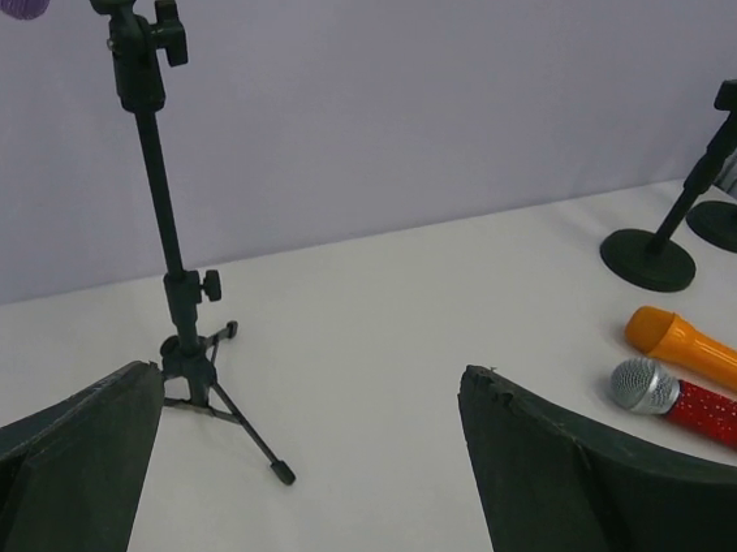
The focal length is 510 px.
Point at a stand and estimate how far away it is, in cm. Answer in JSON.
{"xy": [136, 41], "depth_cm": 22.8}
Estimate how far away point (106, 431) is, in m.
0.110
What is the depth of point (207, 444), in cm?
42.9
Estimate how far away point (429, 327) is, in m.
0.539
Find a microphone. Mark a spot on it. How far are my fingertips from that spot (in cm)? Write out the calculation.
Where the fingertips would meet: pixel (309, 376), depth ≈ 14.9 cm
Microphone: pixel (656, 333), depth ≈ 50.3 cm
Ahead = object depth − fingertip depth = 50.3 − 14.9 = 35.4 cm
Right of the fingertips ≈ 33.6 cm
Down from the fingertips ≈ 0.2 cm
Total distance = √(ahead² + right² + down²) = √(35.4² + 33.6² + 0.2²) = 48.8 cm
